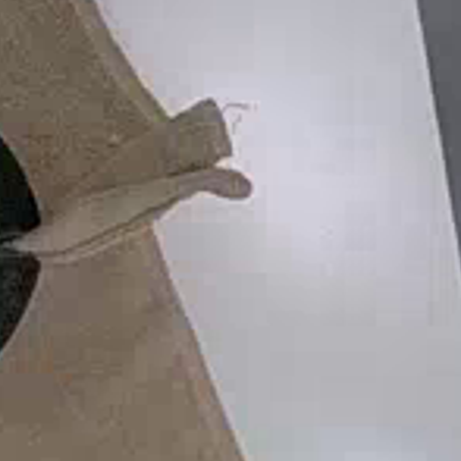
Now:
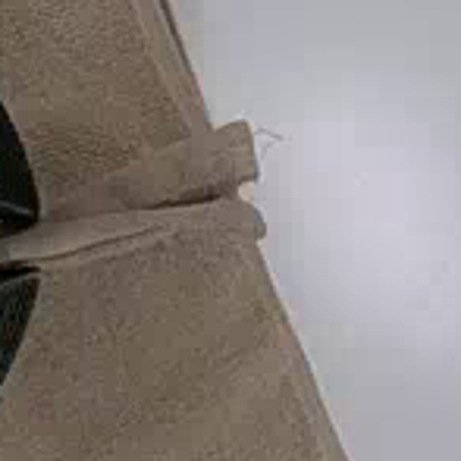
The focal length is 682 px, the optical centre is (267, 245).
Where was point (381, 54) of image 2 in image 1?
[272, 85]
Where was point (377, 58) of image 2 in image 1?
[269, 88]
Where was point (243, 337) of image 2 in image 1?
[142, 321]
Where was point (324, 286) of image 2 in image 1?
[214, 277]
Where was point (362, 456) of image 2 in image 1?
[239, 412]
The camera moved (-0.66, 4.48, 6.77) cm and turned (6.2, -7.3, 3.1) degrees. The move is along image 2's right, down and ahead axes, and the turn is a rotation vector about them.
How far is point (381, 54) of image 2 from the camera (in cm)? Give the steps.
Match in image 1: (272, 85)
Lens distortion: small
Corrected for the turn = (272, 85) rotated by (-6.2, 7.3, -3.1) degrees = (352, 158)
Parallax in y = 158 - 54 = 104 px
Pixels from centre = 158 - 245 = -87 px
Depth = (focal length * move down - pixels from centre * move ahead) / parallax = (682 * 4.48 - (-87) * 6.77) / 104 = (3055.36 - (-588.99)) / 104 = 3644.35 / 104 = 35.0 cm
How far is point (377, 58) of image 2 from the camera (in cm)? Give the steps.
Match in image 1: (269, 88)
Lens distortion: small
Corrected for the turn = (269, 88) rotated by (-6.2, 7.3, -3.1) degrees = (349, 161)
Parallax in y = 161 - 58 = 103 px
Pixels from centre = 161 - 245 = -84 px
Depth = (focal length * move down - pixels from centre * move ahead) / parallax = (682 * 4.48 - (-84) * 6.77) / 103 = (3055.36 - (-568.68)) / 103 = 3624.04 / 103 = 35.2 cm
